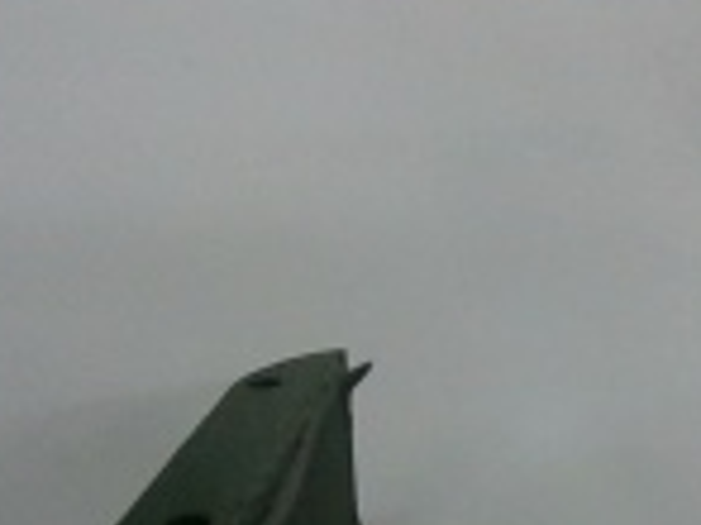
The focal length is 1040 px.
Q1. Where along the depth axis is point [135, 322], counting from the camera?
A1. 0.128 m, roughly.

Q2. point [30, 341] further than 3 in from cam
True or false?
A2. true

